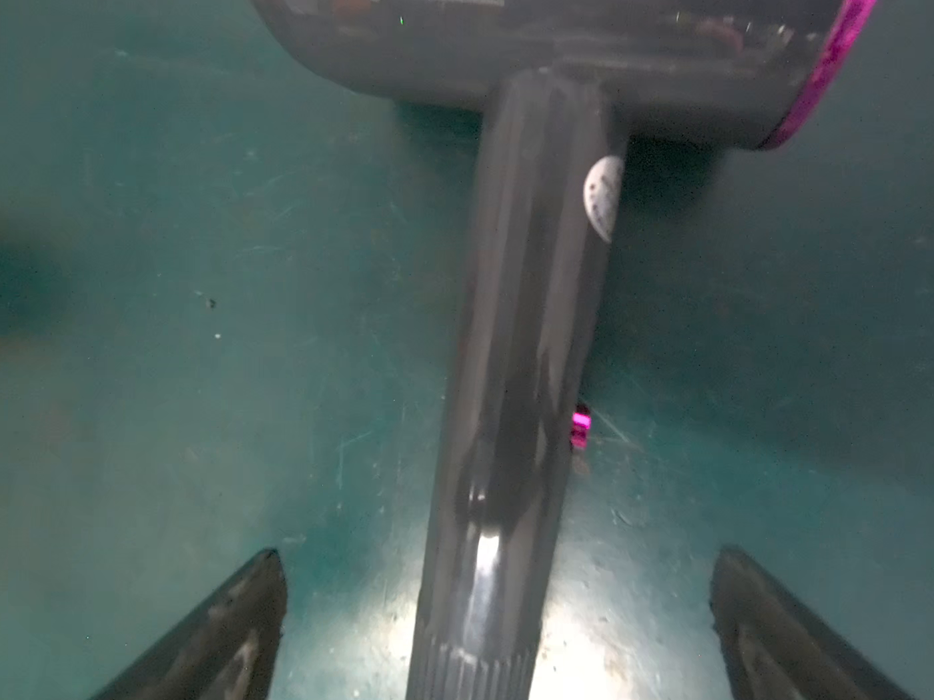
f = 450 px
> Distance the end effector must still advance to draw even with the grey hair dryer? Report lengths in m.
0.026
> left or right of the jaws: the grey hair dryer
right
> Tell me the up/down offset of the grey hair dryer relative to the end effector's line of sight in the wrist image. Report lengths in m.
0.094 up
